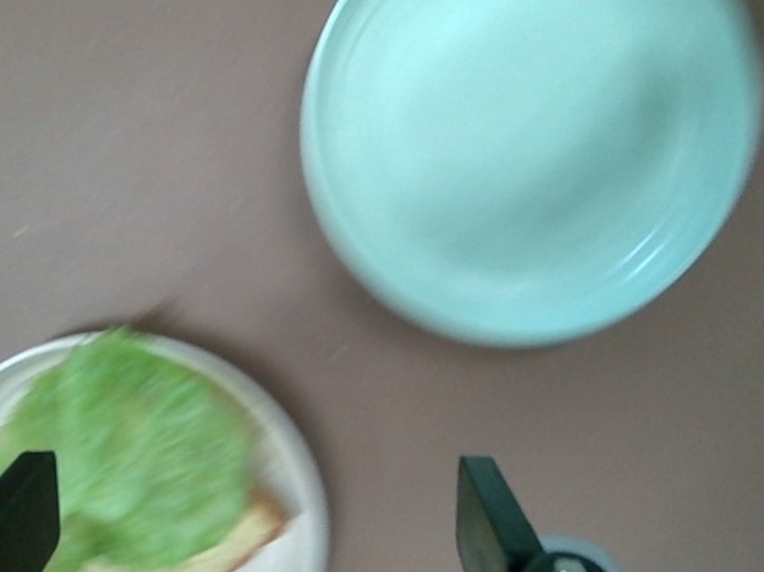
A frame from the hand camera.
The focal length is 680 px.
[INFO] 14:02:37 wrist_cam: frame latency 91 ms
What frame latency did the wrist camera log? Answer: 91 ms
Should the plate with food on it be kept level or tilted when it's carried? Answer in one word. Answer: Level
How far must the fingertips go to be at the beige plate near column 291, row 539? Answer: 19.7 cm
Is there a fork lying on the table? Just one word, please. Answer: No
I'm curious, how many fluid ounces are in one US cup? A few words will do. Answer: 8 fluid ounces
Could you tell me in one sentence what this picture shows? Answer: A blurry view from above shows an empty turquoise plate and a pale plate holding lettuce on bread, on a brownish surface, with dark gripper fingers at the bottom edge.
